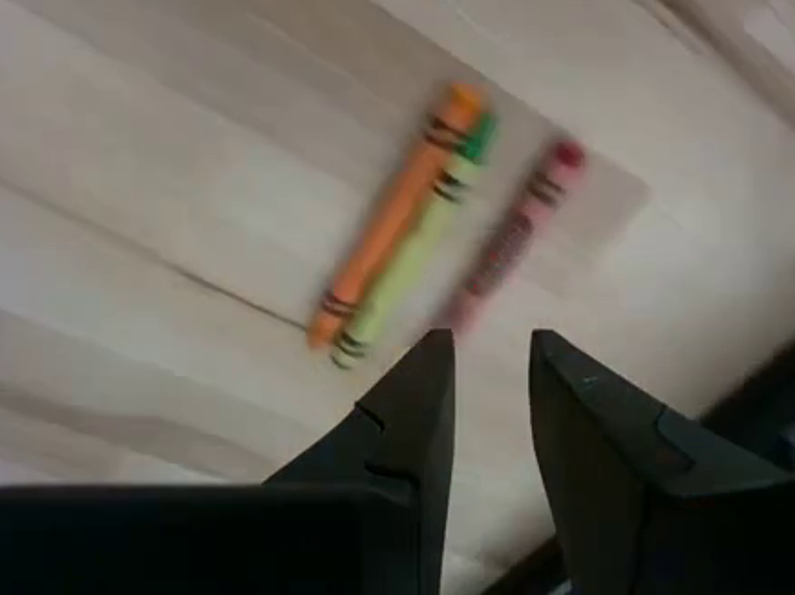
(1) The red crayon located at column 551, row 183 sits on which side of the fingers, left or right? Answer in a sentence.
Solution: Measured against the claw, the red crayon located at column 551, row 183 lies right.
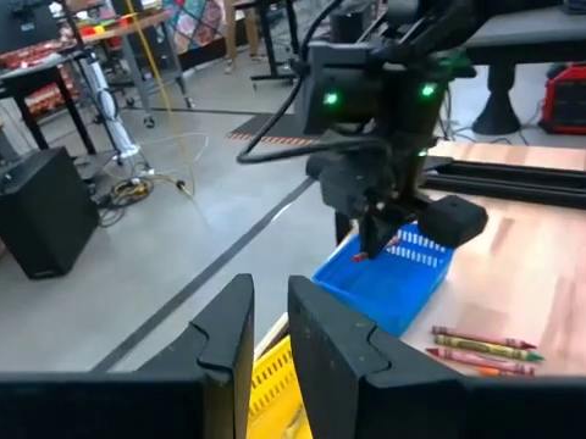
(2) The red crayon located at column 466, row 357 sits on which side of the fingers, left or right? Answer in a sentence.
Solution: Measured against the claw, the red crayon located at column 466, row 357 lies right.
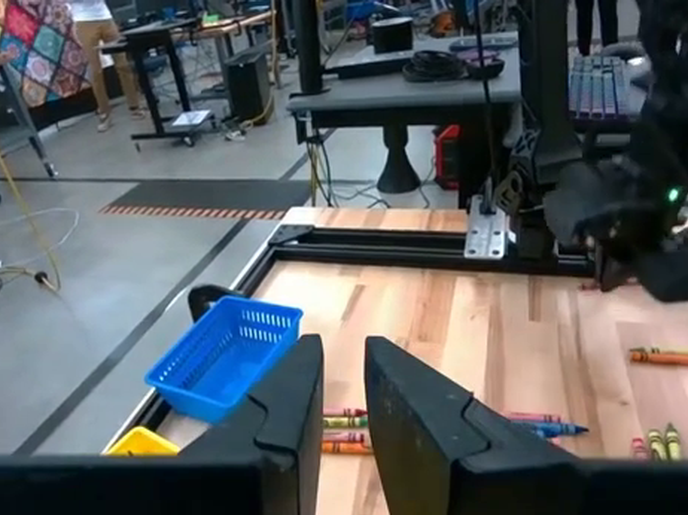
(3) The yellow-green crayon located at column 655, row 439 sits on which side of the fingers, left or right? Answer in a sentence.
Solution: Measured against the claw, the yellow-green crayon located at column 655, row 439 lies right.
